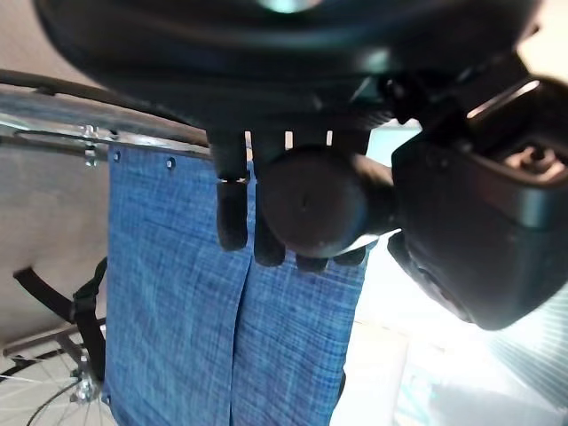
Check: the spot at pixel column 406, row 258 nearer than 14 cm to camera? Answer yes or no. Yes
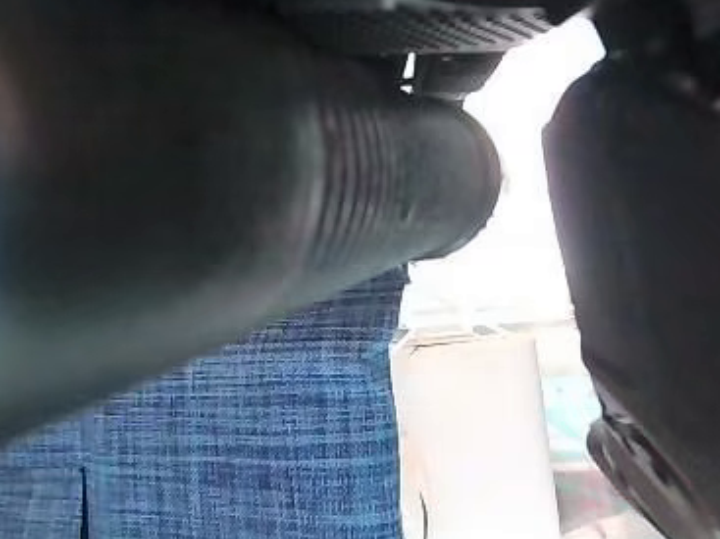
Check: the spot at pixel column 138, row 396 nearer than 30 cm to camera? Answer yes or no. Yes
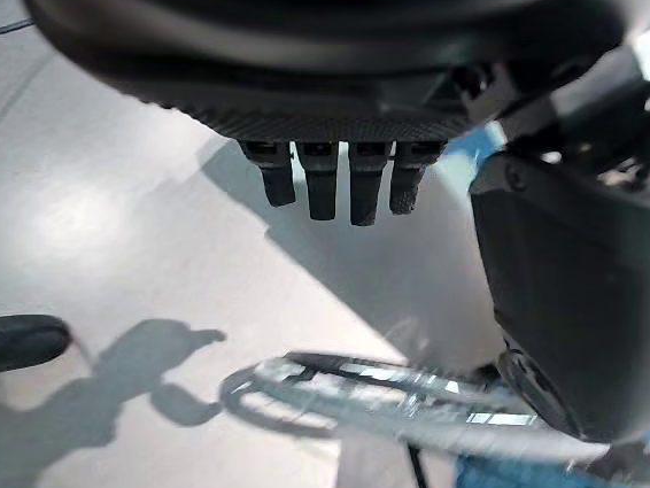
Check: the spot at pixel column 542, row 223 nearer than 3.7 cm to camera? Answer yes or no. No
